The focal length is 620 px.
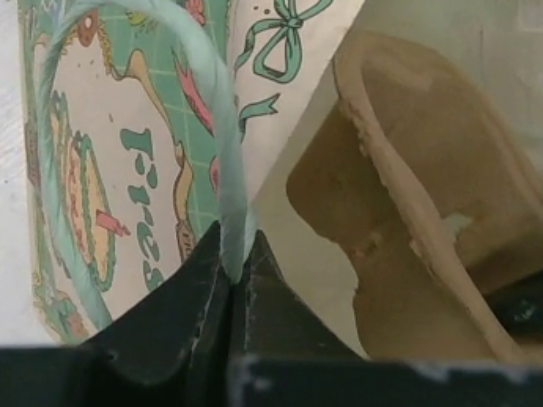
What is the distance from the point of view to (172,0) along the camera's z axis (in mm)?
171

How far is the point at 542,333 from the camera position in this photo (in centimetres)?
15.8

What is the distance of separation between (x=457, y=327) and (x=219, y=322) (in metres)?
0.07

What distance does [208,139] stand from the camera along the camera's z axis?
152 mm

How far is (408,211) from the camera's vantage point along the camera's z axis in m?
0.13

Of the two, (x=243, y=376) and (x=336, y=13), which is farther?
(x=336, y=13)

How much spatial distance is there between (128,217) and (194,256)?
7.8 cm

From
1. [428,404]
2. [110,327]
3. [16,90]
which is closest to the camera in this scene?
[428,404]

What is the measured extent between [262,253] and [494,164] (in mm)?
83

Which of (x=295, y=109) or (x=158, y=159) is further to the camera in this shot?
(x=158, y=159)

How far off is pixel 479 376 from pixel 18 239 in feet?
1.47

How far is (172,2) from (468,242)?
0.11 m

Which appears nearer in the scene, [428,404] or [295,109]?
[428,404]

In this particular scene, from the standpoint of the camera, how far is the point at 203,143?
0.508 feet

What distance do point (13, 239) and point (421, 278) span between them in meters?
0.36

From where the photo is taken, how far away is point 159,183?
0.572ft

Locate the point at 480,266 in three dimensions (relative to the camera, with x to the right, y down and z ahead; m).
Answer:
(0.058, 0.017, 0.173)

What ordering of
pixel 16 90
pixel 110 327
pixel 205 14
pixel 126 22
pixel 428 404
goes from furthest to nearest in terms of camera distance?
pixel 16 90 > pixel 126 22 > pixel 205 14 > pixel 110 327 > pixel 428 404

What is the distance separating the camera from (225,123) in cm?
14.1

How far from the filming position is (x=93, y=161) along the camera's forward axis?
0.21m

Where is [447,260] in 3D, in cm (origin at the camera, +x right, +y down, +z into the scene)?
(3.8, 1.2, 13.4)

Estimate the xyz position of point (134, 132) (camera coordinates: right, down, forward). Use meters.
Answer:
(-0.041, -0.021, 0.184)

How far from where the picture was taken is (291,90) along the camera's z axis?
133 millimetres
